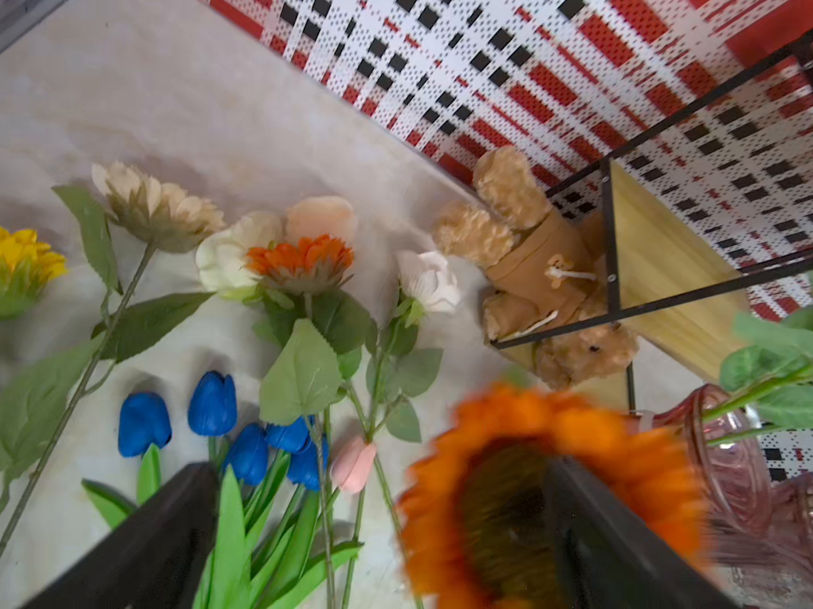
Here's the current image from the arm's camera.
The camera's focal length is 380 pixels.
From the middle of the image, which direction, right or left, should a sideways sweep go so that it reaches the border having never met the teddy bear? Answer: left
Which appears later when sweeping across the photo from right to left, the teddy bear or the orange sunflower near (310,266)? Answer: the orange sunflower
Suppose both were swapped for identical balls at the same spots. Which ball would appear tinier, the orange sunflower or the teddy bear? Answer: the teddy bear
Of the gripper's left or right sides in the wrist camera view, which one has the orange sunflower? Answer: left
